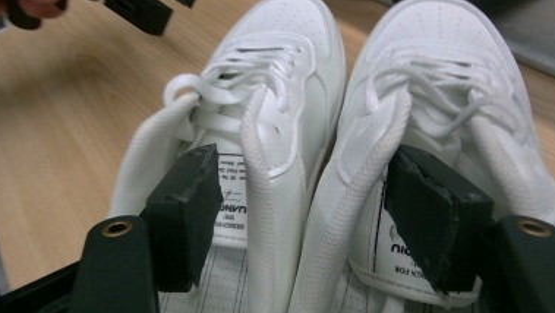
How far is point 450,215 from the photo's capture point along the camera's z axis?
71mm

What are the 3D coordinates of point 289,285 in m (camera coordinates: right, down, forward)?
(0.004, 0.047, 0.117)

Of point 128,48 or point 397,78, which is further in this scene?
point 128,48

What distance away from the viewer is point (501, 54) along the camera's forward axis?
17.1 cm

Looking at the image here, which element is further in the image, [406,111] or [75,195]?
[75,195]

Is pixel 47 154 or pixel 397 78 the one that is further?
pixel 47 154

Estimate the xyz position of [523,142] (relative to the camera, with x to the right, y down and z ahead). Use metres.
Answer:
(0.076, -0.004, 0.098)

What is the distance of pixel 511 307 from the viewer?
6.1cm

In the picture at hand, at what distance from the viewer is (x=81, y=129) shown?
0.887ft

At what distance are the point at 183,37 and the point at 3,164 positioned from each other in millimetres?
192

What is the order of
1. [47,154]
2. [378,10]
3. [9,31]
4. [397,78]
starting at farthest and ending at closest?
[9,31] > [378,10] > [47,154] > [397,78]

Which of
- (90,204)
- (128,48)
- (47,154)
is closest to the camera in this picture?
(90,204)

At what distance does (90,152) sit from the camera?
0.255 metres

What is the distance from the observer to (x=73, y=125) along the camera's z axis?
0.275 m

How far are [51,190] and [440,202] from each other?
26.9 cm

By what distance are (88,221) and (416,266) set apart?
21.1cm

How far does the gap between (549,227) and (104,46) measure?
37.9cm

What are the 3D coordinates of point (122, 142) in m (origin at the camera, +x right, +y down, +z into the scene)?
(-0.125, -0.011, 0.254)

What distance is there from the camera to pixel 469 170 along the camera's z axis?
110 mm

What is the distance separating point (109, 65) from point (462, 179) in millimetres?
329

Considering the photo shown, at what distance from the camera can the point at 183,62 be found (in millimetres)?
295

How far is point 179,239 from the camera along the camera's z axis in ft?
0.233
